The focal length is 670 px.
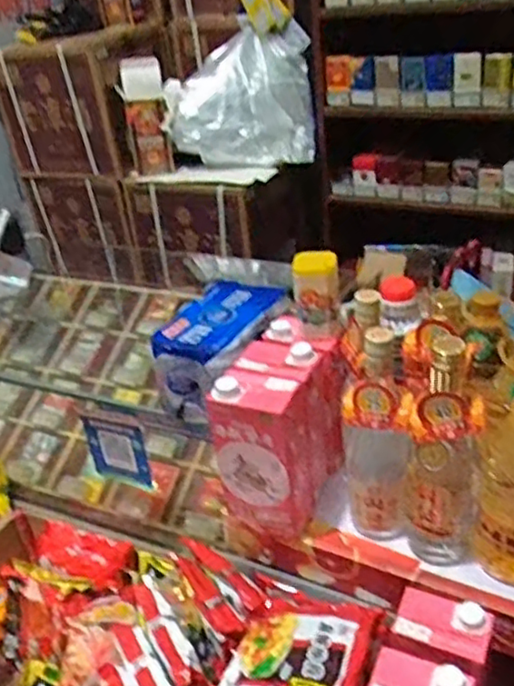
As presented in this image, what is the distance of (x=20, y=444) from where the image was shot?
130.0 centimetres

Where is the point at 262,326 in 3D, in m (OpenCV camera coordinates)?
(0.007, -0.021, 0.862)

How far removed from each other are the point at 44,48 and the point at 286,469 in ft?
4.232

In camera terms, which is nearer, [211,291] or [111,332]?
[211,291]

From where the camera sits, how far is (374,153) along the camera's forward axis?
1716mm

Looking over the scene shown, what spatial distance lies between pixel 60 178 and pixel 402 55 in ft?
3.081

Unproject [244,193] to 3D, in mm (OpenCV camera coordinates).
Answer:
(-28, -344, 1546)

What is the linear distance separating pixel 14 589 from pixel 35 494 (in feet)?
0.661

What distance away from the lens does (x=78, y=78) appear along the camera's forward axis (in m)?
1.595

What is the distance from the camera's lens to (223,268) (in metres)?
1.746

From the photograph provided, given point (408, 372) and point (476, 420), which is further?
point (408, 372)

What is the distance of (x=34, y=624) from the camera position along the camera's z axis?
1033mm

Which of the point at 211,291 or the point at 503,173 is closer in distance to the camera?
the point at 211,291

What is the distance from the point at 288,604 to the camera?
0.814 m

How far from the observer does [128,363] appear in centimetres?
130.8

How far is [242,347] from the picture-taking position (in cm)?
85.1

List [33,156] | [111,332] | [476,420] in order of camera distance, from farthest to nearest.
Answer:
1. [33,156]
2. [111,332]
3. [476,420]

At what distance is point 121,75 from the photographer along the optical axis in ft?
5.434

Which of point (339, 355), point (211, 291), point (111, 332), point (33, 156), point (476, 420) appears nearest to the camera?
point (476, 420)

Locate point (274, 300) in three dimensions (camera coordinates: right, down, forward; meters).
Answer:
(0.024, -0.058, 0.921)

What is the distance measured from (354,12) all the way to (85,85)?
25.60 inches

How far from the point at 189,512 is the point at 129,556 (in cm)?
12.1

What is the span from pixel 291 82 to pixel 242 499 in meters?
1.197
